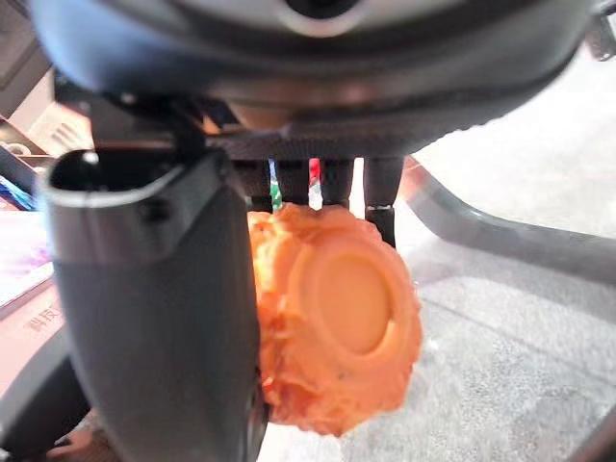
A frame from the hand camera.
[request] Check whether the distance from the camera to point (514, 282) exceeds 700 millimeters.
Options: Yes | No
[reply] No
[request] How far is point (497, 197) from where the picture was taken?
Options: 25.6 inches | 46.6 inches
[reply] 25.6 inches
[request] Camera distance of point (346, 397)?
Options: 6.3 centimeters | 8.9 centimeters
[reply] 8.9 centimeters
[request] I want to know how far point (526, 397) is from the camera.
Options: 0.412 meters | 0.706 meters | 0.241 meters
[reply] 0.412 meters
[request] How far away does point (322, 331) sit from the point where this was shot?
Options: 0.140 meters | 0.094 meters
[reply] 0.094 meters
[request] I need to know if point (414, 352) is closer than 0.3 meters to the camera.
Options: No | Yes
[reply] Yes
